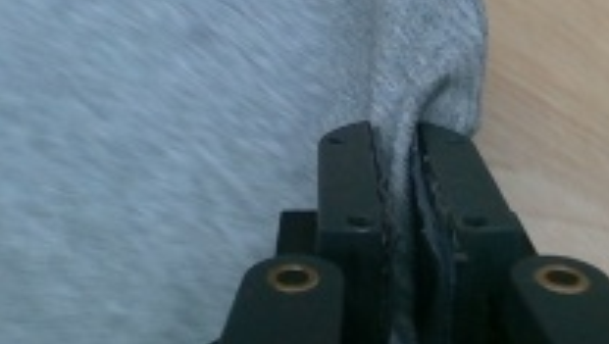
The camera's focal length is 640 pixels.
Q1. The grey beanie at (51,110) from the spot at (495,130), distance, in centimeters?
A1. approximately 11.1 centimeters

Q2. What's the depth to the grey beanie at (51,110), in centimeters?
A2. approximately 16.4 centimeters

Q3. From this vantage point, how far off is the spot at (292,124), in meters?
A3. approximately 0.153 meters

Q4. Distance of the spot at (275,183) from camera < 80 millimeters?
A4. no

